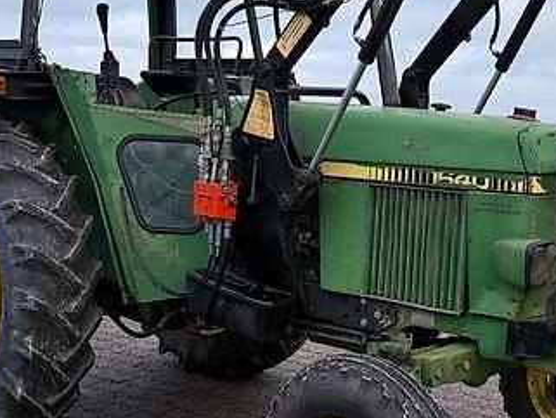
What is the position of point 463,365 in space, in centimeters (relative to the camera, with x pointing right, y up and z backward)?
(73, -61, -401)

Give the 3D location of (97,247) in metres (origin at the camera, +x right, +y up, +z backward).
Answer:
(-0.82, -0.17, -4.89)

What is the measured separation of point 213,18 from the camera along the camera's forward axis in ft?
14.7

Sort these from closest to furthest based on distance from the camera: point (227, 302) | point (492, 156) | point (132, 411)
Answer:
point (492, 156), point (227, 302), point (132, 411)

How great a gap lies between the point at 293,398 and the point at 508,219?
3.50 feet

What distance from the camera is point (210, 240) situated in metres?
4.72

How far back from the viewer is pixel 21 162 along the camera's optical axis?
471 centimetres

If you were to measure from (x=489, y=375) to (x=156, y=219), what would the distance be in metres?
1.68

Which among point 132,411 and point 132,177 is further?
point 132,411

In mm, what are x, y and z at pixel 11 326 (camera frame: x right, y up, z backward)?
(-1122, -494, -4573)

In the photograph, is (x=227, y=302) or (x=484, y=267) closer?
(x=484, y=267)

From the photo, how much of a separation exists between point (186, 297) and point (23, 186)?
0.89 metres

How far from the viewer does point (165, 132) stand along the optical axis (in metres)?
4.93

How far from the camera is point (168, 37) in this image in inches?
227

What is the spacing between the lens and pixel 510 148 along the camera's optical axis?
3.92m

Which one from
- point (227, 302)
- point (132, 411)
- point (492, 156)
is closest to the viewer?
point (492, 156)

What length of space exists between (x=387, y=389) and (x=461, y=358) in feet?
1.90

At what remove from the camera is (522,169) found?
3.88 meters

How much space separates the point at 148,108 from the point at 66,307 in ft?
4.02

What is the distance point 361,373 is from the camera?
3.60 meters

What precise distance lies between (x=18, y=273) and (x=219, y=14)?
1.39 m

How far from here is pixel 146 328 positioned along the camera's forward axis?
5117 millimetres

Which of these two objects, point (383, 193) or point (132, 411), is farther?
point (132, 411)
